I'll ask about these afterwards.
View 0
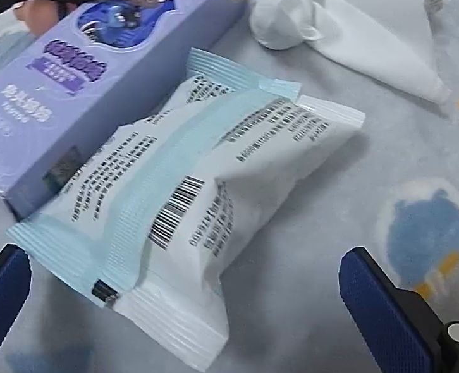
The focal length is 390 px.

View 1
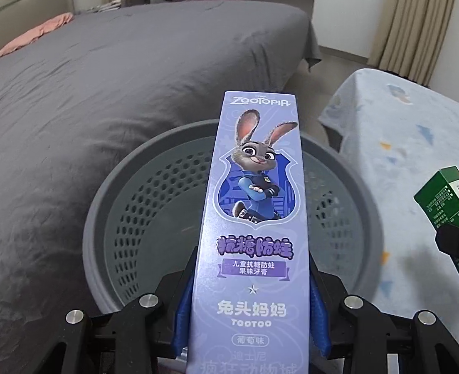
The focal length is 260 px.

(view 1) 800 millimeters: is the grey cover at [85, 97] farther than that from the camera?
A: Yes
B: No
B: No
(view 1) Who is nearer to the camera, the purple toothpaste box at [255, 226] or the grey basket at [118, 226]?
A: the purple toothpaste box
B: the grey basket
A: the purple toothpaste box
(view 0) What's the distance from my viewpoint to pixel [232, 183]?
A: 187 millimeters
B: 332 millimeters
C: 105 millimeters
C: 105 millimeters
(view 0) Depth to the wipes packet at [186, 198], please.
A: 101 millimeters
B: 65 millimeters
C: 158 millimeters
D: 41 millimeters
A: 101 millimeters
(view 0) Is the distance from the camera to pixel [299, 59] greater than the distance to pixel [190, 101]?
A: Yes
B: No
A: Yes
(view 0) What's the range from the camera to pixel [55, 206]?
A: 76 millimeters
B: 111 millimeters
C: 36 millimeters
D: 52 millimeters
B: 111 millimeters
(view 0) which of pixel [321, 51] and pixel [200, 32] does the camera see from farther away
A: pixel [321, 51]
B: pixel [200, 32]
A: pixel [321, 51]
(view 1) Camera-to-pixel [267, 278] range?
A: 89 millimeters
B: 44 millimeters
A: 89 millimeters
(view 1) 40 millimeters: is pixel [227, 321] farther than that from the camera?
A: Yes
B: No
A: Yes
